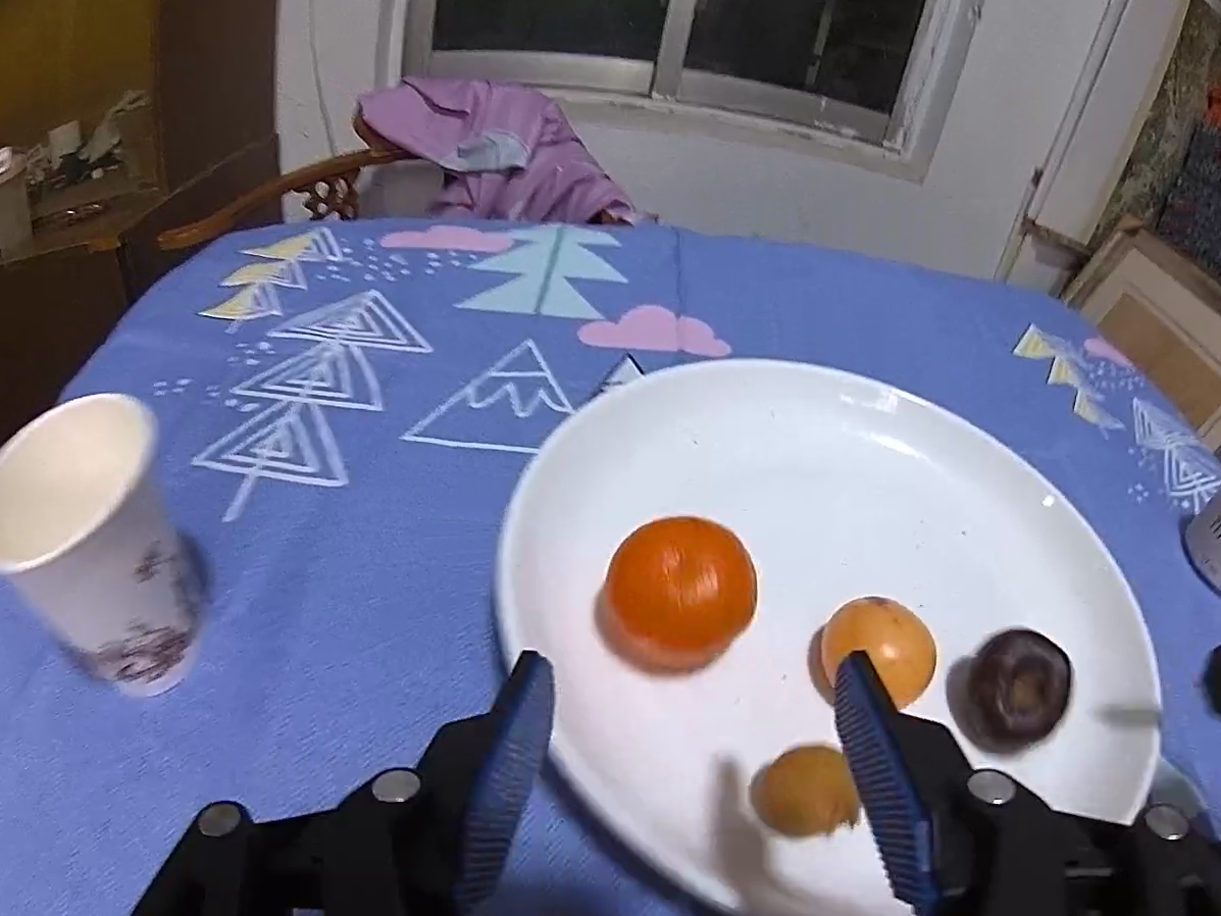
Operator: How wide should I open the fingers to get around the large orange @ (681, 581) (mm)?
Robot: 47 mm
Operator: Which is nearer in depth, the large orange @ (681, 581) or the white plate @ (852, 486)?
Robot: the large orange
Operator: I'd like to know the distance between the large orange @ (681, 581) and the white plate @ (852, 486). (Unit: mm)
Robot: 134 mm
